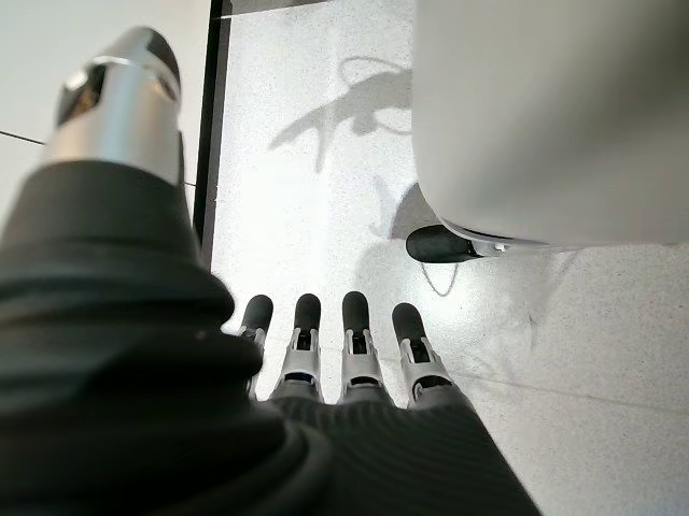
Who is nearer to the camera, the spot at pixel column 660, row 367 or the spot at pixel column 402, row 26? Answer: the spot at pixel column 660, row 367
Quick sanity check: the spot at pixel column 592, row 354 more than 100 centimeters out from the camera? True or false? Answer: false
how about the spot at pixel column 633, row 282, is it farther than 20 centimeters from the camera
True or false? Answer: true
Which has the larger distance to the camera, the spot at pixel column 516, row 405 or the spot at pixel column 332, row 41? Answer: the spot at pixel column 332, row 41
